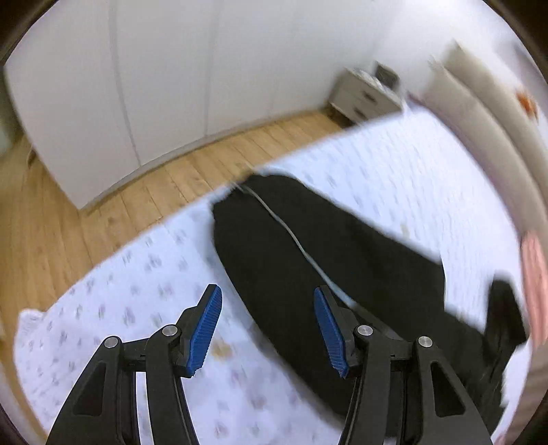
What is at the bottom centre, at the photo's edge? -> It is a gripper with black fingers.
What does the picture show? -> A black garment lies on a bed with a white patterned cover, with a wooden floor beside it and black gripper fingers in the foreground.
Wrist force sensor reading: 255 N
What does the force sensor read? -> 255 N
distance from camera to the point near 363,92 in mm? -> Approximately 1124 mm
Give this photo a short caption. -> Black garment on a patterned bed
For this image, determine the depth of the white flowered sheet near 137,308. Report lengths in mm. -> Approximately 190 mm
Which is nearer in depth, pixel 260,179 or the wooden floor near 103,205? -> Pixel 260,179
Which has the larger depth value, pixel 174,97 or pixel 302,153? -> Pixel 174,97
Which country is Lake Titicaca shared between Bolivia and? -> Lake Titicaca is shared between Bolivia and Peru.
